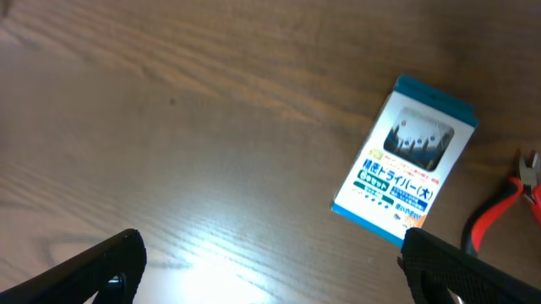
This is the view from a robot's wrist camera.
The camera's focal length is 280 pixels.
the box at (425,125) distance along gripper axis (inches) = 6.3
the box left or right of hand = right
